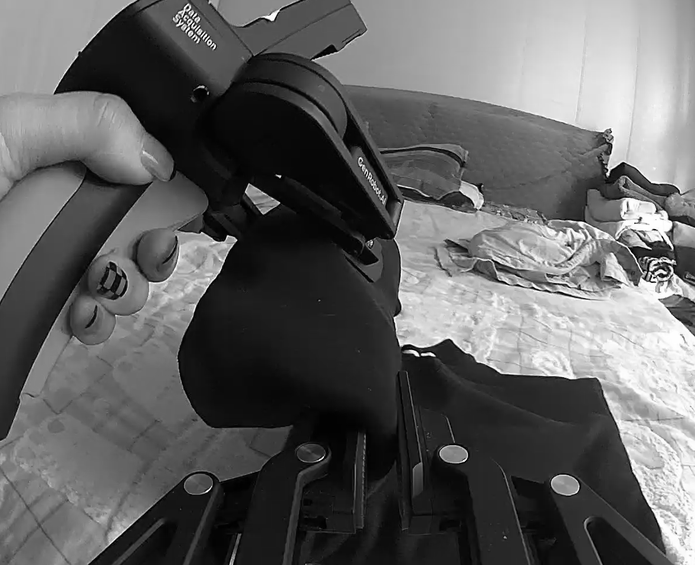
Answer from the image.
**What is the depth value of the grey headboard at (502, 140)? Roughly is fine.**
6 ft

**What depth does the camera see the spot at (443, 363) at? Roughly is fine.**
1 ft

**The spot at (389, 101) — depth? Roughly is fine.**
7 ft

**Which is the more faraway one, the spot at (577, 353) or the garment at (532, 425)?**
the spot at (577, 353)

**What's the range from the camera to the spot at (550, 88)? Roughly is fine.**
6 ft

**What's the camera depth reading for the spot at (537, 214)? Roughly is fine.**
6 ft

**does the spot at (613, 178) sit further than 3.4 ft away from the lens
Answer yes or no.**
yes

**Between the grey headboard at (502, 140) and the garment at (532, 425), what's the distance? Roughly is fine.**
6 ft

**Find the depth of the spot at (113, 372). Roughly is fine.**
1 ft

